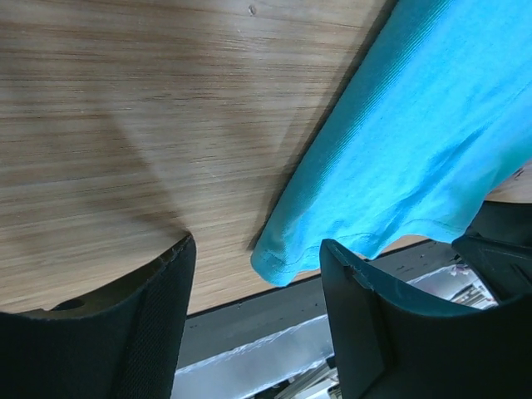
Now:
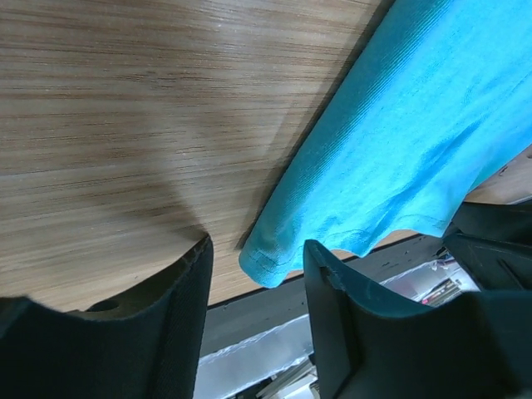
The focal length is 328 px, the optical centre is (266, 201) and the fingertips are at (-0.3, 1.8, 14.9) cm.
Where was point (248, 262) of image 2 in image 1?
[259, 262]
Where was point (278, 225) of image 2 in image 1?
[285, 227]
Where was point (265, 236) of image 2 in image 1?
[274, 238]
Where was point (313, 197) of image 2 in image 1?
[319, 201]
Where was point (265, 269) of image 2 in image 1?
[274, 269]
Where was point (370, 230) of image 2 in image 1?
[379, 233]
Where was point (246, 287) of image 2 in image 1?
[259, 286]
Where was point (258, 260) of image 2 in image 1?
[268, 260]
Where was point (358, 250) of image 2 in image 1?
[368, 253]
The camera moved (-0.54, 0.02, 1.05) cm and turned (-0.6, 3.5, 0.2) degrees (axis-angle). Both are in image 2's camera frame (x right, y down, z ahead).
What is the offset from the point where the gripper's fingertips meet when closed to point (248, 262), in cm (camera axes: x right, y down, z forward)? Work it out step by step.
Match in image 1: (259, 262)
Lens distortion: small
With the camera's turn undone = (259, 262) rotated by (0.6, -3.5, -0.2) degrees = (239, 259)
Parallax in x = 239 - 248 = -9 px, too small to triangulate
Depth by eye ≈ 16.0 cm
Right of the camera = (x - centre x) * depth / focal length = (248 - 266) * 16.0 / 328 = -0.9 cm
Down from the camera = (y - centre y) * depth / focal length = (262 - 201) * 16.0 / 328 = 3.0 cm
Offset = (right, down, depth) - fingertips = (-0.9, 3.0, 16.0) - (-0.3, 1.8, 14.9) = (-0.6, 1.2, 1.1) cm
Would closing now pinch that exact spot? maybe
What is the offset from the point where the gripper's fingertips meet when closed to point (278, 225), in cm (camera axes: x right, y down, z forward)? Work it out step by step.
Match in image 1: (285, 227)
Lens distortion: small
With the camera's turn undone = (285, 227) rotated by (0.6, -3.5, -0.2) degrees = (265, 223)
Parallax in x = 265 - 278 = -13 px
Pixels from centre = 265 - 266 = -1 px
Depth = (focal length * move right - pixels from centre * move ahead) / parallax = (328 * (-0.54) - (-1) * 1.05) / (-13) = (-177.12 - (-1.05)) / (-13) = -176.07 / (-13) = 13.5 cm
Right of the camera = (x - centre x) * depth / focal length = (278 - 266) * 13.5 / 328 = 0.5 cm
Down from the camera = (y - centre y) * depth / focal length = (225 - 201) * 13.5 / 328 = 1.0 cm
Offset = (right, down, depth) - fingertips = (0.5, 1.0, 13.5) - (-0.3, 1.8, 14.9) = (0.8, -0.8, -1.4) cm
Would closing now pinch that exact spot? maybe
